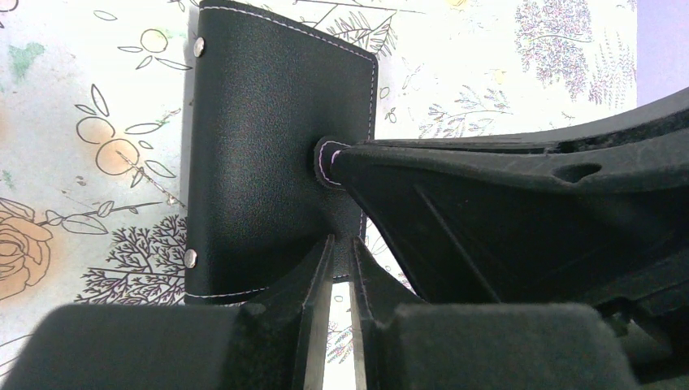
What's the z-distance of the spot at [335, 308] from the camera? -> 17.1 centimeters.
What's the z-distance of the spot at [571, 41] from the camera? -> 31.6 centimeters.
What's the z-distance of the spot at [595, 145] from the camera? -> 9.4 centimeters.
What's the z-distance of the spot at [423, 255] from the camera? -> 11.8 centimeters.
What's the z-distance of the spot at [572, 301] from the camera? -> 8.2 centimeters.
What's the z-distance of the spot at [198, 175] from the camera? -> 11.9 centimeters.
